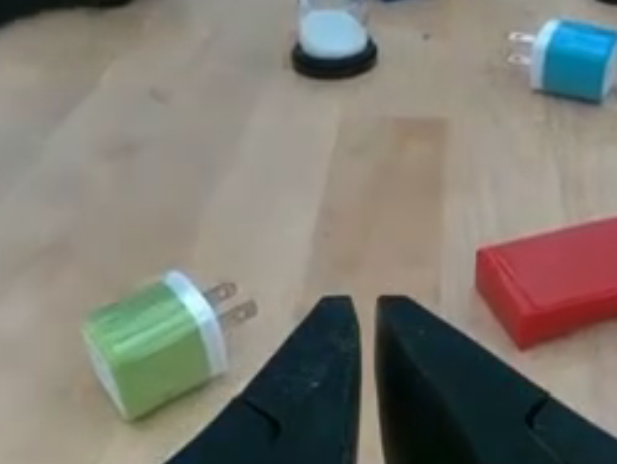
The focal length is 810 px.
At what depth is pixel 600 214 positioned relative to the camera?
12.09 inches

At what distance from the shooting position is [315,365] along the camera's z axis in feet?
0.27

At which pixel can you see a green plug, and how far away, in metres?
[149,343], 0.229 metres

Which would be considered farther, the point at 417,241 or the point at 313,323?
the point at 417,241

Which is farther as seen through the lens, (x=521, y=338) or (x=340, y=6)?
(x=340, y=6)

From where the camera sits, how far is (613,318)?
0.26 metres

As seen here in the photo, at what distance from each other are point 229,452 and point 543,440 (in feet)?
0.09

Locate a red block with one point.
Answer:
(588, 274)

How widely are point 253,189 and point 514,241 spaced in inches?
4.53

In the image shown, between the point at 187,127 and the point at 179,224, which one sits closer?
the point at 179,224

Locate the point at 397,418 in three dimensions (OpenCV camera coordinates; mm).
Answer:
(10, 21, 95)

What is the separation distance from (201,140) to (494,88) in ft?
0.47

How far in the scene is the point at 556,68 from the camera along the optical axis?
370mm

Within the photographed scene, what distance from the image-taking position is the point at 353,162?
0.35 m

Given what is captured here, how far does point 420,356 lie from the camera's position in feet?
0.28

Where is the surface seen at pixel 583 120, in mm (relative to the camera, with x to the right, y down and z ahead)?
(124, -51, 363)

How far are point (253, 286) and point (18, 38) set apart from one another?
11.61 inches

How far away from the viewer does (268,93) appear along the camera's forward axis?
1.331ft

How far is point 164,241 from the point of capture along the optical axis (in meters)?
0.31
